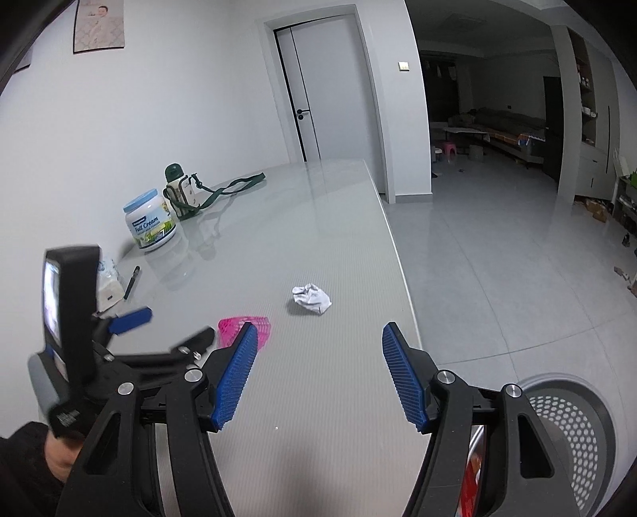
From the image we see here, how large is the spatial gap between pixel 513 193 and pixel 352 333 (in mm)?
2953

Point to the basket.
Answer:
[573, 430]

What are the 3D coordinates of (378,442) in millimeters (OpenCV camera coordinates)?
(51, 150, 172)

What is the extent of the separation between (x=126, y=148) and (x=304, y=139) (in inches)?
76.71

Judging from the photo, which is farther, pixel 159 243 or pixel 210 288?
pixel 159 243

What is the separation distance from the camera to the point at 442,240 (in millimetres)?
1613

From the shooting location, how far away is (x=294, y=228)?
512mm

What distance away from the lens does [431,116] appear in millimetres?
4833

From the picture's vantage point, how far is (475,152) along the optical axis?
9.833 ft

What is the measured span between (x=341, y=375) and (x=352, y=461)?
0.092m

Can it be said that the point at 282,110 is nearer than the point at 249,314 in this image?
No

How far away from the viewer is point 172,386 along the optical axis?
2.60 inches

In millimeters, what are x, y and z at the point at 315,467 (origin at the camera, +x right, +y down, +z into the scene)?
(-4, 170, 162)

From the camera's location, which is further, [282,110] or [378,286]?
[282,110]

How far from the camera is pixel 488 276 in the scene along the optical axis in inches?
48.88

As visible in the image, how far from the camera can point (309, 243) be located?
45.0cm

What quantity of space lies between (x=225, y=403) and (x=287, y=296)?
274 mm

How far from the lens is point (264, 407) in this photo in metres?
0.218
